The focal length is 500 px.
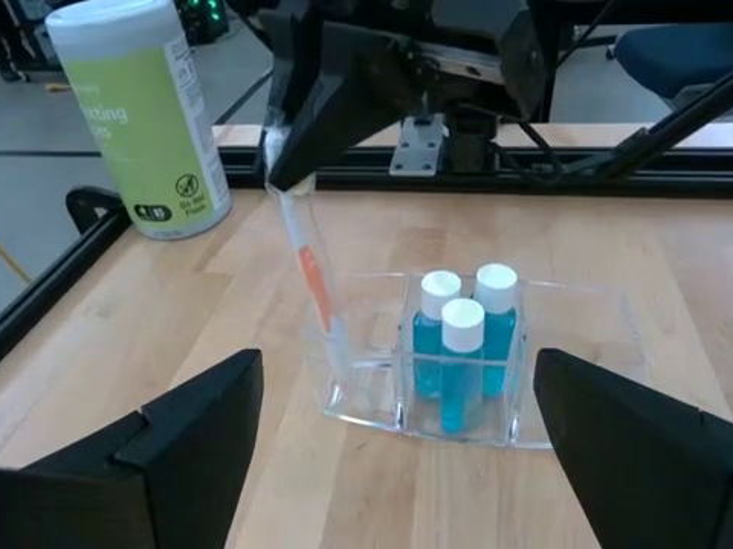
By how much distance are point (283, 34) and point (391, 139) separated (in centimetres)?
40.5

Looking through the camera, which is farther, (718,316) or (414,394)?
(718,316)

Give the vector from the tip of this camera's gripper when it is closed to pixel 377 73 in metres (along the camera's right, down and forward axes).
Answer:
(-0.002, -0.107, 0.105)

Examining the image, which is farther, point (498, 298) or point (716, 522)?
point (498, 298)

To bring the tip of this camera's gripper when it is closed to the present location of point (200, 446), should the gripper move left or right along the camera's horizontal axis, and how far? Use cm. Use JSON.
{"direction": "left", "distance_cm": 3.2}

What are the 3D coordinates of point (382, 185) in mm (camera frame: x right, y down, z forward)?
(17, -96, 538)

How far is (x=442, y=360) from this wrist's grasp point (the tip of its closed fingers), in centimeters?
16.2

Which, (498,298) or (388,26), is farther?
(498,298)

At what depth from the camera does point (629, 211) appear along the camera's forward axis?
47.6 centimetres

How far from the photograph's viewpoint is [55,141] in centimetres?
299.3

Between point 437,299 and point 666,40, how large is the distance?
1.925 metres

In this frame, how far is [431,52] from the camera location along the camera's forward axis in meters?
0.207

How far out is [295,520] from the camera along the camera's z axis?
27.4 cm

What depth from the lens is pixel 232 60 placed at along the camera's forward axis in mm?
3927

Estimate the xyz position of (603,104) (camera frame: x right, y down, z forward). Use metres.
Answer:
(1.193, -0.856, 2.520)

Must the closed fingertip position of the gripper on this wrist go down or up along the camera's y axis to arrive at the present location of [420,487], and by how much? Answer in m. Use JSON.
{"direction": "down", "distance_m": 0.102}

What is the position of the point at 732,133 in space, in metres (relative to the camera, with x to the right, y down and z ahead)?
(0.413, -0.160, 0.568)

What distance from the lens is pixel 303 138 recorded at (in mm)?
219

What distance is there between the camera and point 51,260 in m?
2.015

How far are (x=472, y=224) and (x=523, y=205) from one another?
0.062 meters

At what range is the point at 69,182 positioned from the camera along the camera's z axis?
2.567 meters

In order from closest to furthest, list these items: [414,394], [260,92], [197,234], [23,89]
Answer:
[414,394], [197,234], [260,92], [23,89]

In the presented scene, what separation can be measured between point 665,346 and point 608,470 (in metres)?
0.315

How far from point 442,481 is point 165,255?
1.124ft

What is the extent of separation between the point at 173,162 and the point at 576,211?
0.387m

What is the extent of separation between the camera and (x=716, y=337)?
1.149 feet

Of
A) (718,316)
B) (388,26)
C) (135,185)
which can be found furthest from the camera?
(135,185)
